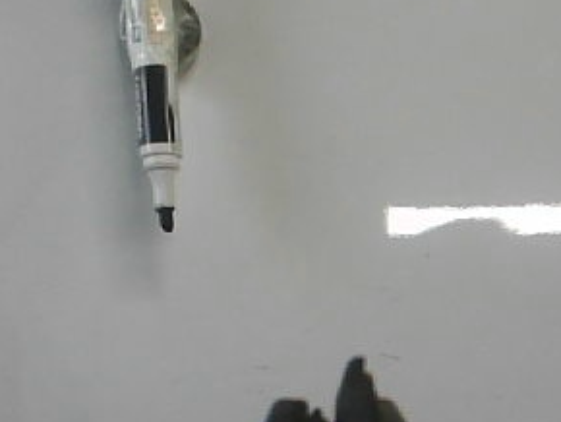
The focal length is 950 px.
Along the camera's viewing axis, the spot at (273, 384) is 14 inches out.
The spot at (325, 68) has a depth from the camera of 14 inches.
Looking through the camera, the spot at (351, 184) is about 14 inches away.
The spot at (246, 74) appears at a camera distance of 15 inches.
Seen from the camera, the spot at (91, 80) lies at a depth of 15 inches.
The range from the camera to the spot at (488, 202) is 14 inches.
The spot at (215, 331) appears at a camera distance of 14 inches.
